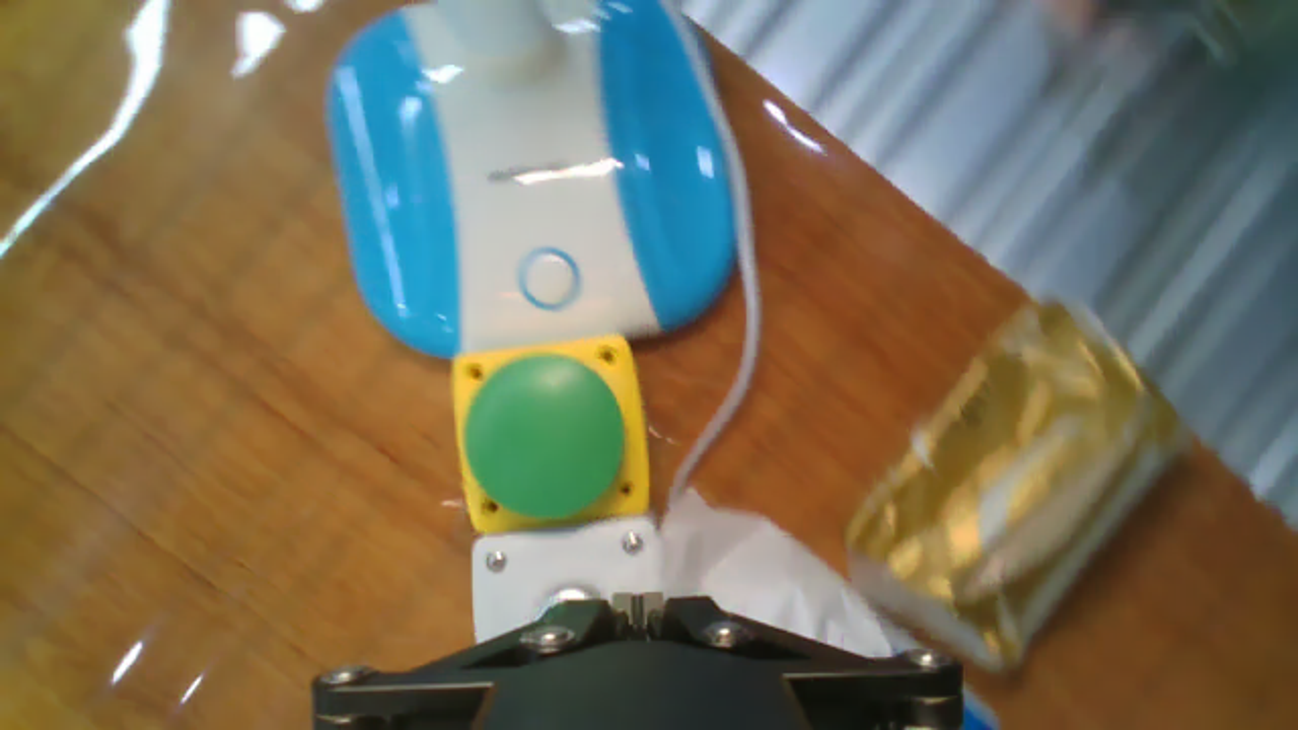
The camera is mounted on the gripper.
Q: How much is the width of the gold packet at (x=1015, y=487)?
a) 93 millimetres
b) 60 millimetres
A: a) 93 millimetres
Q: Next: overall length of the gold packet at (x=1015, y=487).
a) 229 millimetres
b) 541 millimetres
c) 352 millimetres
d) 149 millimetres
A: d) 149 millimetres
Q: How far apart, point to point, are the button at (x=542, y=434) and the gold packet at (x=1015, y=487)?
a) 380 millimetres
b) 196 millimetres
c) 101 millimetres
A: b) 196 millimetres
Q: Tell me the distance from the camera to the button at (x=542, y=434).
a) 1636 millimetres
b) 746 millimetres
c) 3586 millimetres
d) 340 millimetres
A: d) 340 millimetres
